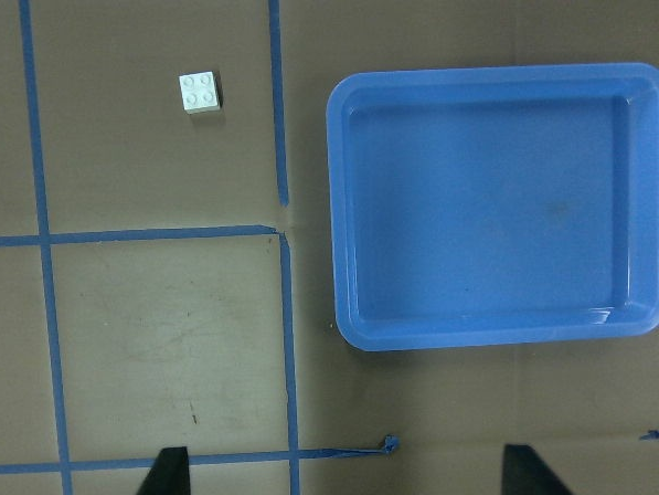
Measured at the fingertips, my distance to the small white square plastic brick near [199, 88] is 420 millimetres.
